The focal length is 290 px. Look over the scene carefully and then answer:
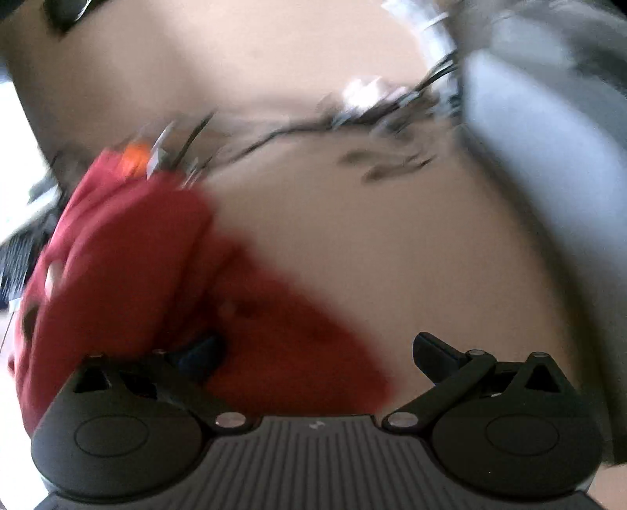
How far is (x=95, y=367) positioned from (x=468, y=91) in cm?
37.2

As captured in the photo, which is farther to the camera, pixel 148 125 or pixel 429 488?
pixel 148 125

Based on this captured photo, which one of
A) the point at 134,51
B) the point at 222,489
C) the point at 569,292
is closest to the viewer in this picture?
the point at 222,489

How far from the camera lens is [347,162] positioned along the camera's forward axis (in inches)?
12.16

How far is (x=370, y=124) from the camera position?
1.036ft

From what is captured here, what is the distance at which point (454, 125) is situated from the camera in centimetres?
31.5

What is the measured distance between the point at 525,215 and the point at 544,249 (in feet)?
0.120

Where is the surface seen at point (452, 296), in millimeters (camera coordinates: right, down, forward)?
(95, 20, 193)

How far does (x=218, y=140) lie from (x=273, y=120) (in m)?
0.080

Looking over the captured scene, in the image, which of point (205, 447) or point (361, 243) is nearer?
point (205, 447)

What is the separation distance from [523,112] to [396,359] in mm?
219

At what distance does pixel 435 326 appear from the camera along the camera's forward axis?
7.20 inches

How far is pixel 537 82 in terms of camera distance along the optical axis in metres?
0.141

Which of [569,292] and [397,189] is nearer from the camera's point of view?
[569,292]

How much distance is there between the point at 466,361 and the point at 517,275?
0.480 ft

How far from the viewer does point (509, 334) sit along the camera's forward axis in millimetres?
165

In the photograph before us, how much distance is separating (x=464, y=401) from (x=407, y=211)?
0.679 ft

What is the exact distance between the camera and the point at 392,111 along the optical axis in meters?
0.304

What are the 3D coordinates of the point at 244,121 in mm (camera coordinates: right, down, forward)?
(-93, -187, 335)

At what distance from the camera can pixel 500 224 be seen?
22.1 cm

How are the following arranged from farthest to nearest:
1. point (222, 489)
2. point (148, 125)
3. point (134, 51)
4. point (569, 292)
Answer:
point (148, 125) > point (134, 51) > point (569, 292) > point (222, 489)

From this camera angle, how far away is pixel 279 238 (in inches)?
10.19

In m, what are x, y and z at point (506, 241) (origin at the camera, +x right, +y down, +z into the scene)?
(0.158, -0.022, 0.209)
